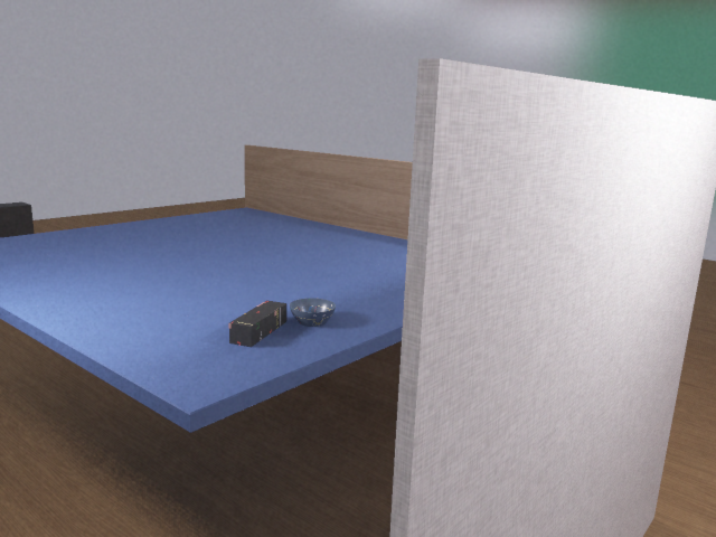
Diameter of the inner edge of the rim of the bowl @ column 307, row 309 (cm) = 8.7 cm
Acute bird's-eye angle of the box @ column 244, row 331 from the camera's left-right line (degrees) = 71°
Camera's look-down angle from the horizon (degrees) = 15°
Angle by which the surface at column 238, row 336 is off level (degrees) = 90°
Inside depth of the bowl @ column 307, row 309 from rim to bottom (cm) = 3.3 cm
